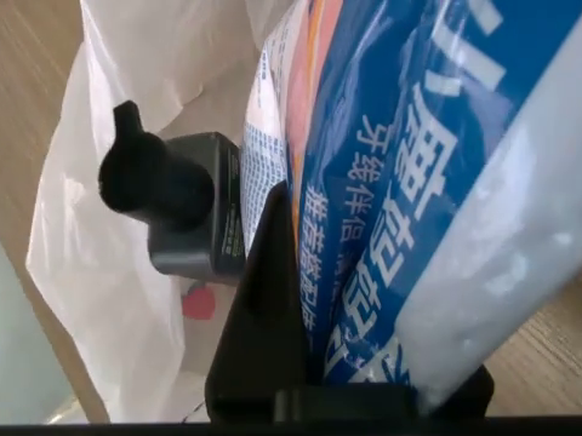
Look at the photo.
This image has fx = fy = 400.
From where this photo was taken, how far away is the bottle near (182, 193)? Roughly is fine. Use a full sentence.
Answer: In camera coordinates, the bottle near (182, 193) has a depth of 151 millimeters.
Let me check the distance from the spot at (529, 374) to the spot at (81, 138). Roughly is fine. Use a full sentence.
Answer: The real-world distance between the spot at (529, 374) and the spot at (81, 138) is approximately 256 millimeters.
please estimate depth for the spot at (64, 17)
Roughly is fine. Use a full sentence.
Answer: The spot at (64, 17) appears at a camera distance of 369 millimeters.
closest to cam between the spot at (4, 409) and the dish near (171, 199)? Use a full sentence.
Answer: I'd need a view that shows the dish, and this one doesn't.
